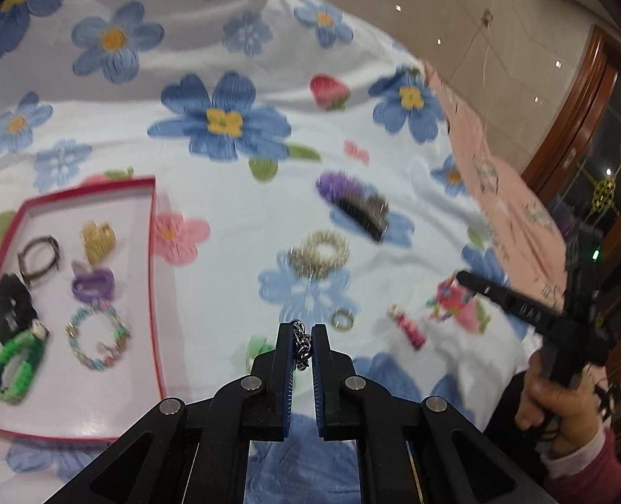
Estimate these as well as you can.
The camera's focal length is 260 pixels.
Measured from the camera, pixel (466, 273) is 240 millimetres away.
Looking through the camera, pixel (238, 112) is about 475 millimetres away.
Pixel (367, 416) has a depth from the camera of 61 millimetres.
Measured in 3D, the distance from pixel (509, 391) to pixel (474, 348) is 99 millimetres.
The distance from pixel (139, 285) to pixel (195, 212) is 119 millimetres.
